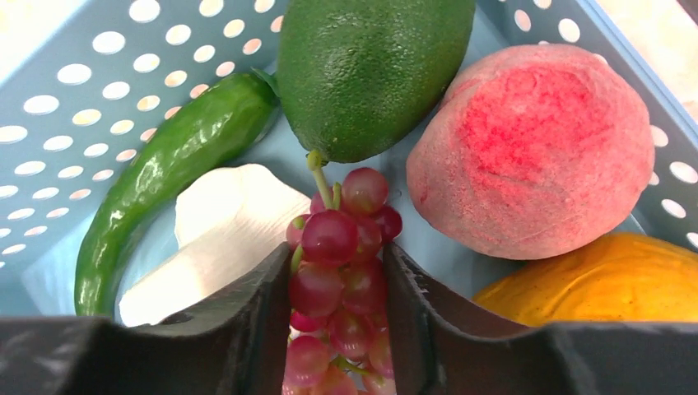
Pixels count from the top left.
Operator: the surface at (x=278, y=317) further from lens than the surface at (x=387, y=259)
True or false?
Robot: false
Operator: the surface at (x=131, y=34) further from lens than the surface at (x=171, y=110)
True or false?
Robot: false
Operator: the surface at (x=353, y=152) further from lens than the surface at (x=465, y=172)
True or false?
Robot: true
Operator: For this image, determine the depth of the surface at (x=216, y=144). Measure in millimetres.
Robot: 151
